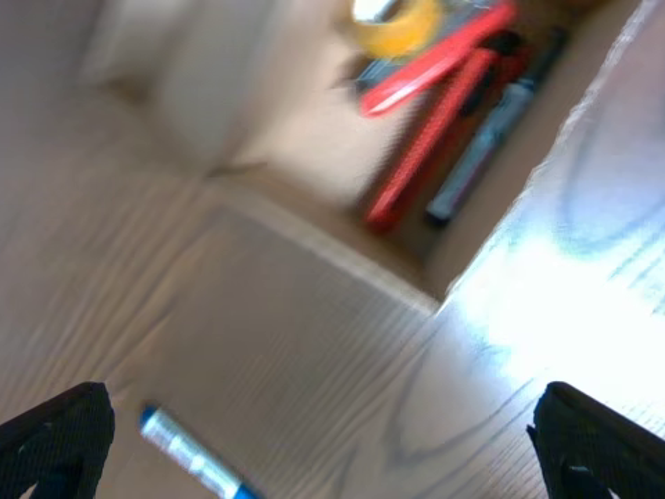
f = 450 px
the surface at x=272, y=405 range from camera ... 36.2 centimeters.
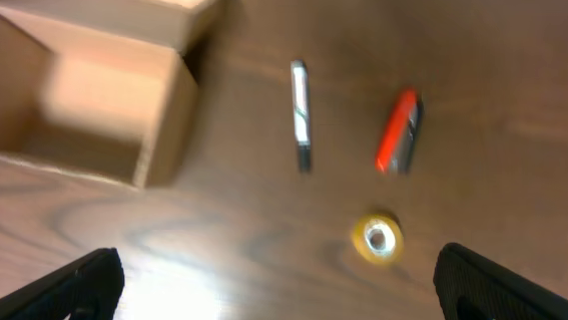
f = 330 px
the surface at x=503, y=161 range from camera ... 42.2 centimeters.
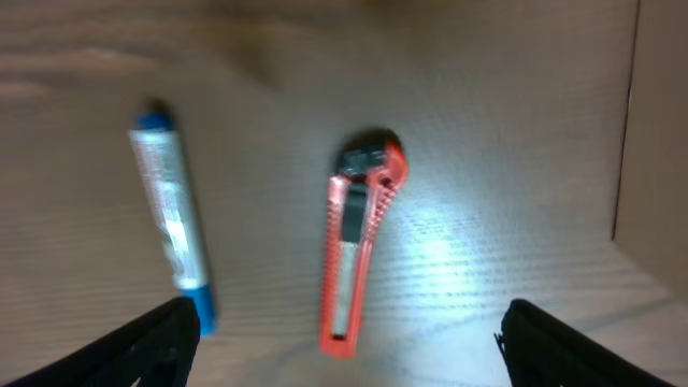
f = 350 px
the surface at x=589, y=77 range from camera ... 16.0 centimeters.
